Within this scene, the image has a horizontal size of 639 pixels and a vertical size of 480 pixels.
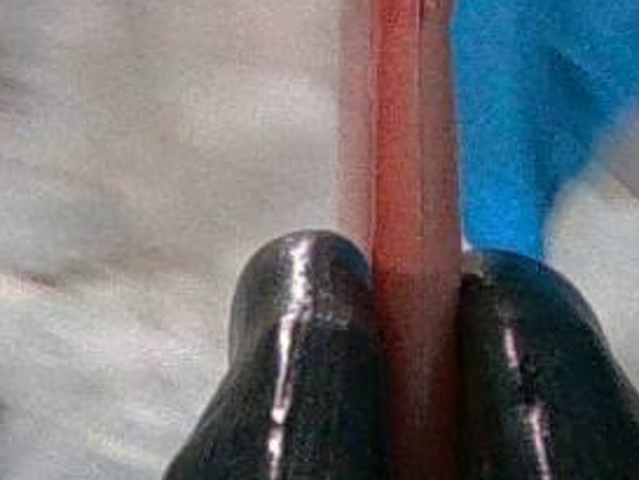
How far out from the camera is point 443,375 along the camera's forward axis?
78 millimetres

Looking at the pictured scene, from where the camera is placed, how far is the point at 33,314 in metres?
0.893

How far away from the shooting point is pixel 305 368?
0.071 metres

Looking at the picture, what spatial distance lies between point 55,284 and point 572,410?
877mm

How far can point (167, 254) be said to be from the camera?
2.912ft

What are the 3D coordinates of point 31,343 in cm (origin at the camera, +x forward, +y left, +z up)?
(88.2, 26.4, -9.5)

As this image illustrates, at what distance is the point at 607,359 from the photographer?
7.2 centimetres

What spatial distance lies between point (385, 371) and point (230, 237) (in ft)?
2.647

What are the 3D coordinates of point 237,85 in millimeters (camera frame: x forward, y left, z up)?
(954, 81, 155)

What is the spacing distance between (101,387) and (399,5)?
2.605ft

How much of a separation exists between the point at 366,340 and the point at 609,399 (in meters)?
0.019

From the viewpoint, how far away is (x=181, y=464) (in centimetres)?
7.1

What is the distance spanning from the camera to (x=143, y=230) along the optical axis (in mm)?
904

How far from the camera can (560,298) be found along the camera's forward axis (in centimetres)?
7.7

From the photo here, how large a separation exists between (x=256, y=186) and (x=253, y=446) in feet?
2.736

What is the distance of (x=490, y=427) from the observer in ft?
0.221

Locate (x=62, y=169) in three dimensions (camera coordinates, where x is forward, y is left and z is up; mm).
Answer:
(960, 257, 71)
